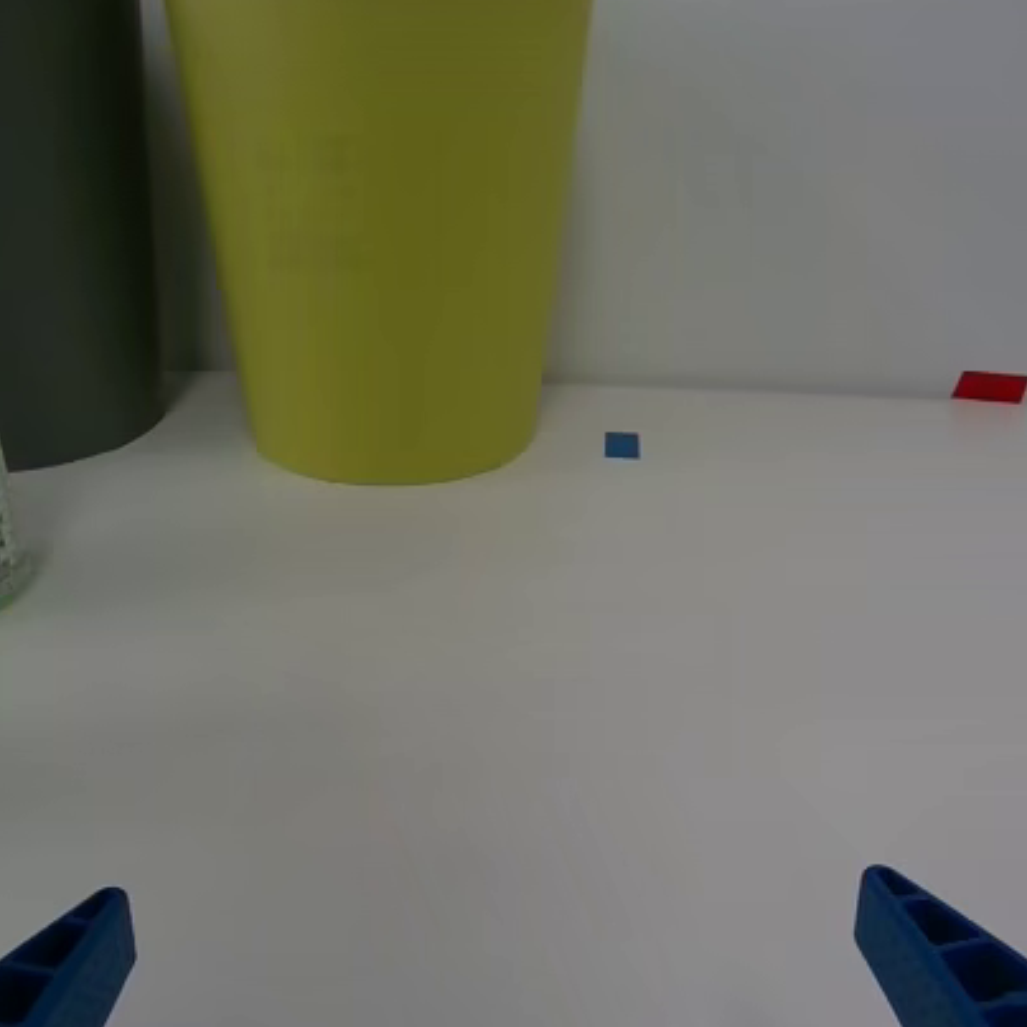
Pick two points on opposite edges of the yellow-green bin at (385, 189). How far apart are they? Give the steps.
True size ~ 16.6 cm
Edges: (207, 205), (559, 223)
Apparent size = sqrt((559 - 207)**2 + (223 - 205)**2) = 352 px
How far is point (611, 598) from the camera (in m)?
0.413
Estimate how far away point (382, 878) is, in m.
0.279
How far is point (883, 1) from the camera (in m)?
0.526
